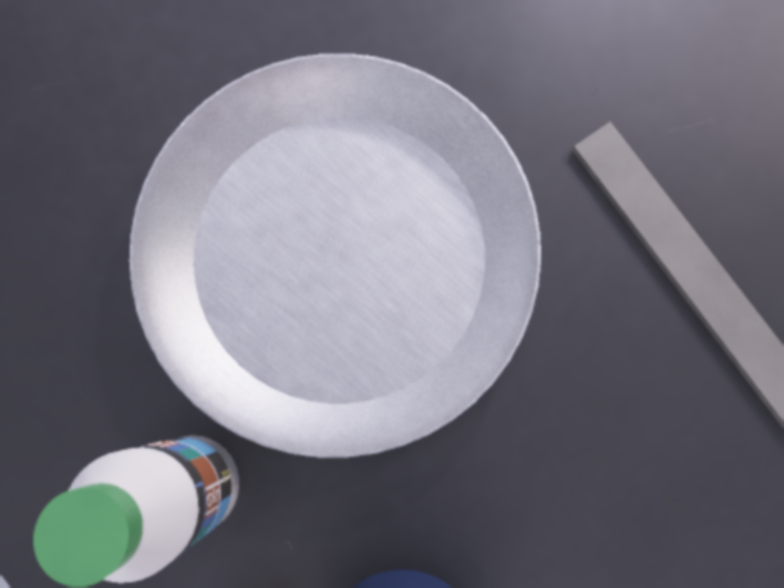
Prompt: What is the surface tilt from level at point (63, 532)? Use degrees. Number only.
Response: 0

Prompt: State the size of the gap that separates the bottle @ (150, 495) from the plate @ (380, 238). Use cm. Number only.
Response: 1.3

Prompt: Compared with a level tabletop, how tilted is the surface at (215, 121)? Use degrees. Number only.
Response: 48

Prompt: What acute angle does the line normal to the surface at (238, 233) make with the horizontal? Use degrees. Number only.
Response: 90

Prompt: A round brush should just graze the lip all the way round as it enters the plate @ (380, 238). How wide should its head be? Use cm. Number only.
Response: 19.2

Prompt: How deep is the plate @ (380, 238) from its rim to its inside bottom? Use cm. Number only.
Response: 2.3

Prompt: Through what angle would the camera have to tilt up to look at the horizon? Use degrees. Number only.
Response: 82

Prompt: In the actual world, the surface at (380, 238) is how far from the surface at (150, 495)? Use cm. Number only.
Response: 16.6

